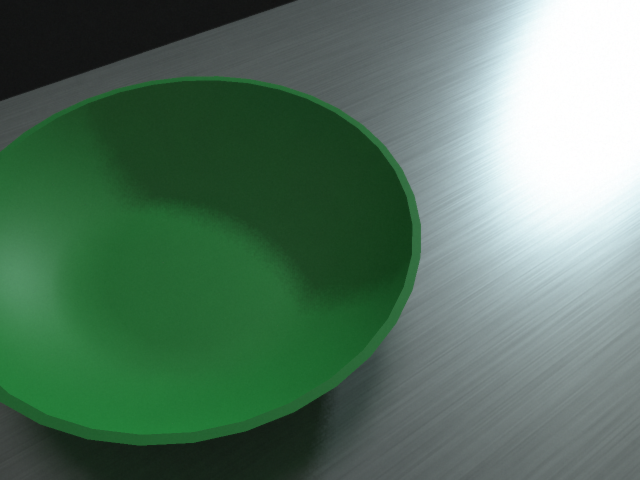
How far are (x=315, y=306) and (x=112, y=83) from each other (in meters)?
0.173

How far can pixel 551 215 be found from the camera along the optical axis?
0.881ft

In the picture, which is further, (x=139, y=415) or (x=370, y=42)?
(x=370, y=42)

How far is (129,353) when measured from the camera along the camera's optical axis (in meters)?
0.217

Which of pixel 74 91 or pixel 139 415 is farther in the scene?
pixel 74 91

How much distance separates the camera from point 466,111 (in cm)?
31.2

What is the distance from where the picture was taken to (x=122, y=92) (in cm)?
26.2

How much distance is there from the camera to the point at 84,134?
10.13 inches

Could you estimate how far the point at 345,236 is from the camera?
0.243 metres

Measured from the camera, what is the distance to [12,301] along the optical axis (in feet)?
0.704

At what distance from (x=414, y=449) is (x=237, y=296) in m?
0.083

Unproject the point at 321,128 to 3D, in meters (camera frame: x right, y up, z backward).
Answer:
(0.001, 0.047, -0.262)

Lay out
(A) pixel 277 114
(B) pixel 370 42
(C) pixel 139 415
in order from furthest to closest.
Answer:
(B) pixel 370 42
(A) pixel 277 114
(C) pixel 139 415

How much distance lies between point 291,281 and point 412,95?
0.441 feet

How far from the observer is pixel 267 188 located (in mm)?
267

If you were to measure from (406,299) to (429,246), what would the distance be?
62mm

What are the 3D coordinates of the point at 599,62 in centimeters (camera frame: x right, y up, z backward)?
(15.3, 9.7, -34.2)

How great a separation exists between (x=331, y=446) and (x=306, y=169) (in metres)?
0.115

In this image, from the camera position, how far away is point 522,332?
0.757ft

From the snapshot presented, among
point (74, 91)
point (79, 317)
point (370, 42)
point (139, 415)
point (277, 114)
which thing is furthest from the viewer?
point (370, 42)

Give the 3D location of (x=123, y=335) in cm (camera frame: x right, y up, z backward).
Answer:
(-7.0, -3.4, -22.1)

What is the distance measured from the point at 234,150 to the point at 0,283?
107 millimetres

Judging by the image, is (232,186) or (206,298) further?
(232,186)
